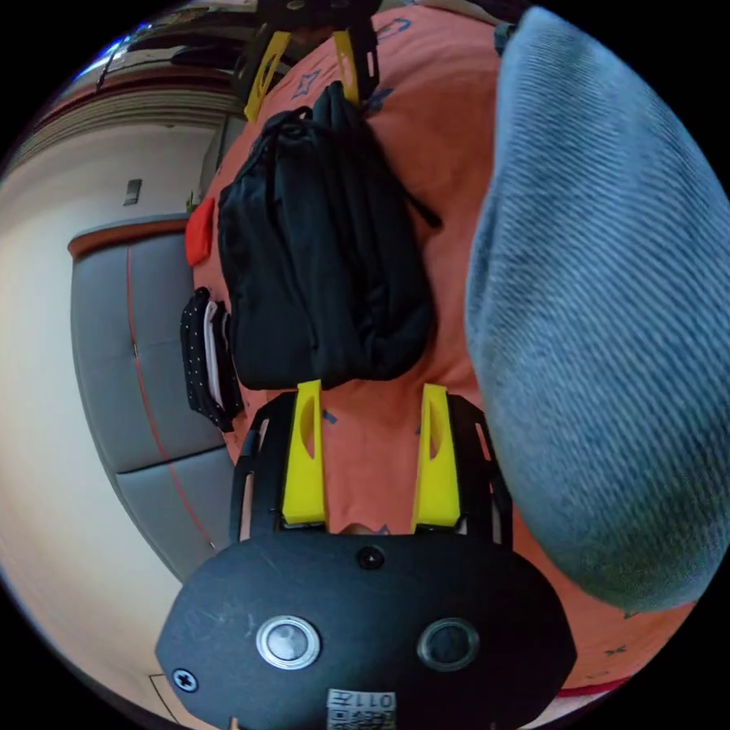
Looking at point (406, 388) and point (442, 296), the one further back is point (406, 388).
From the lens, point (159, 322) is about 63cm away.
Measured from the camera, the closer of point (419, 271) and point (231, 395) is point (419, 271).
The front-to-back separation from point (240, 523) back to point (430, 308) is 10cm.
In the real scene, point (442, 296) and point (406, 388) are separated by 8cm, point to point.
